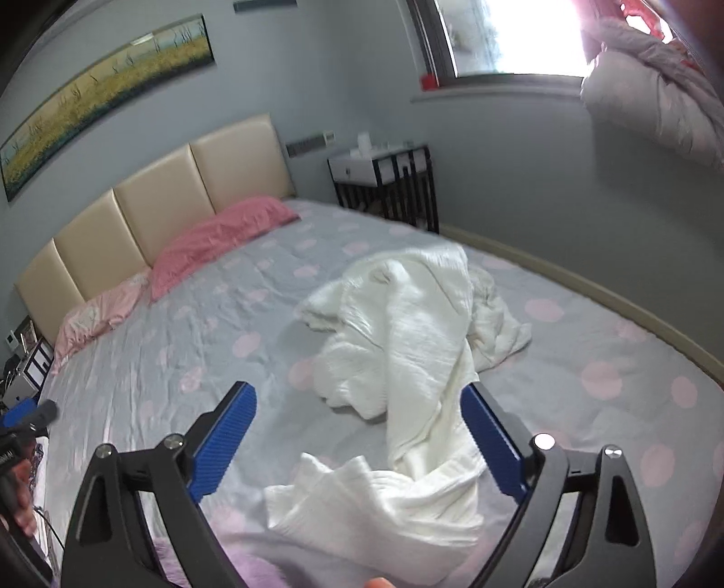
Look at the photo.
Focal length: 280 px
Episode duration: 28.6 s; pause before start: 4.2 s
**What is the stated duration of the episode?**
The stated duration of the episode is 28.6 s.

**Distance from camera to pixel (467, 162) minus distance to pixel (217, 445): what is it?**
116.6cm.

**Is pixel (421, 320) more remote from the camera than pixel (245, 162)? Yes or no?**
No.

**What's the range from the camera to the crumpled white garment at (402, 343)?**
34.0cm.

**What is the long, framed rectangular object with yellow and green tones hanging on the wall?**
It is a framed picture of a landscape.

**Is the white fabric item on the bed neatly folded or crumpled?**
The white fabric item is crumpled.

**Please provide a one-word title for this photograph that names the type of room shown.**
Bedroom

